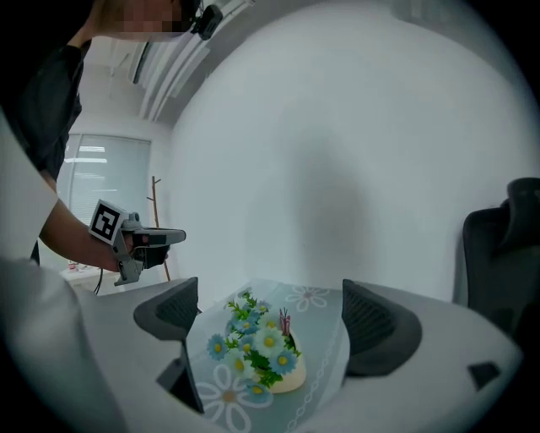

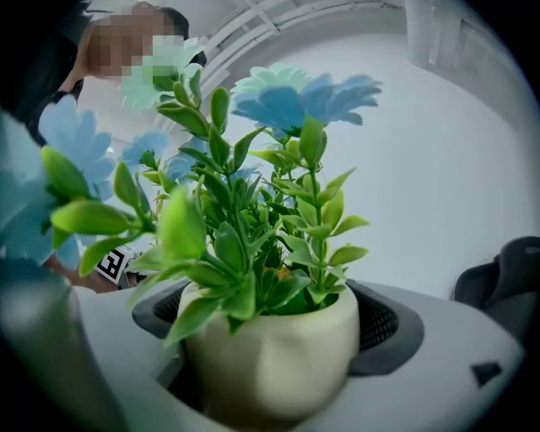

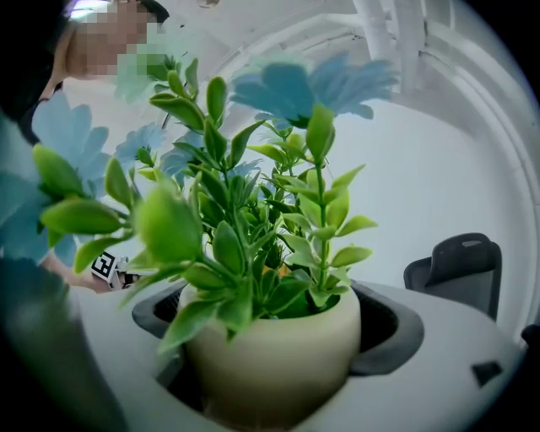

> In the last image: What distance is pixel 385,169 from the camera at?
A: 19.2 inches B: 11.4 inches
A
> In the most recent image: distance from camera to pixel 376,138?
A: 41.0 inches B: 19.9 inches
B
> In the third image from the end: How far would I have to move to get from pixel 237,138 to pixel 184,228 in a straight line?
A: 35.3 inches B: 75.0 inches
A
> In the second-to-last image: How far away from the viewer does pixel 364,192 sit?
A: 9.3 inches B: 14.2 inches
B
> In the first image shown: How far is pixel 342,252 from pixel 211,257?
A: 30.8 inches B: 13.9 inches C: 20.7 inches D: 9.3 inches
A
